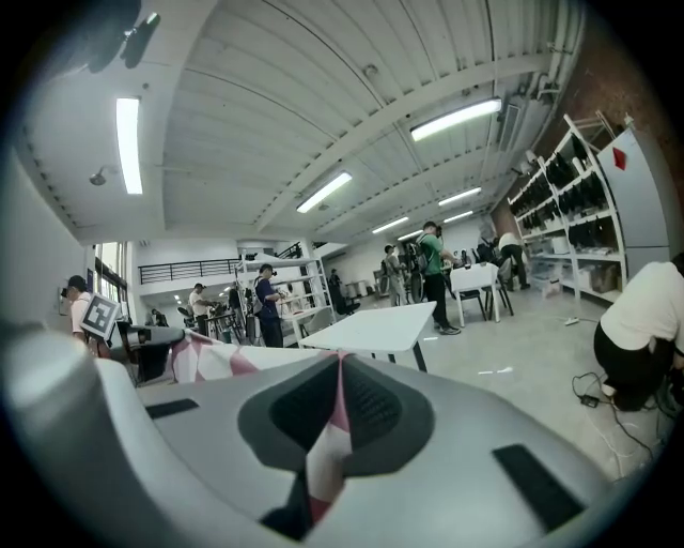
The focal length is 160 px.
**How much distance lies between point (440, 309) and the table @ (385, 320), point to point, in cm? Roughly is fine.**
around 158cm

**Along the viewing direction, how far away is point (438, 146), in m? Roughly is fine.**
around 2.16m

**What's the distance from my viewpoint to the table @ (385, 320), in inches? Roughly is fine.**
around 39in

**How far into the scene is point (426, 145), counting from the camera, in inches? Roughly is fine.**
around 84in

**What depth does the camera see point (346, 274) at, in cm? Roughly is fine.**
around 544cm

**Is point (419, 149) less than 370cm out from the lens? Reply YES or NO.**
YES

